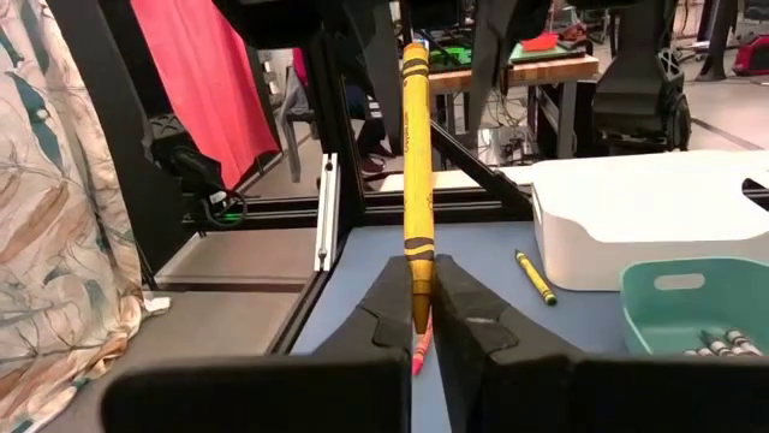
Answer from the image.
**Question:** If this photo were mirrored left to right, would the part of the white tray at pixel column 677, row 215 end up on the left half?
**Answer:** yes

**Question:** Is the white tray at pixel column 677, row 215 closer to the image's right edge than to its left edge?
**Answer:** yes

